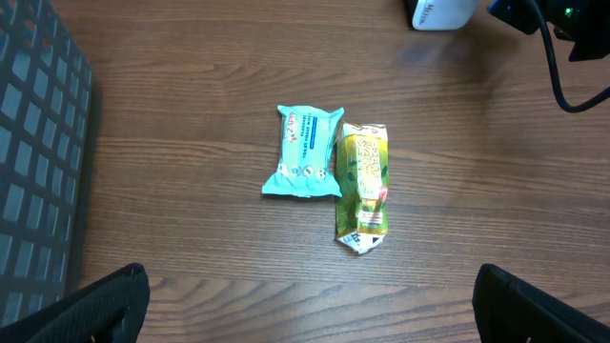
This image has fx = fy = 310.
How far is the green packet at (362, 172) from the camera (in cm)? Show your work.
Real span ≈ 14.0 cm
Endpoints: (362, 125), (362, 252)
Span in the image = 252 − 125 = 127 px
Distance from the camera = focal length × real span ÷ span in the image = 310 × 14.0 ÷ 127 = 34.2 cm
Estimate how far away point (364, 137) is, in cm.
34.1
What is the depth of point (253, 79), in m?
0.427
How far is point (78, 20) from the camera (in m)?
0.460
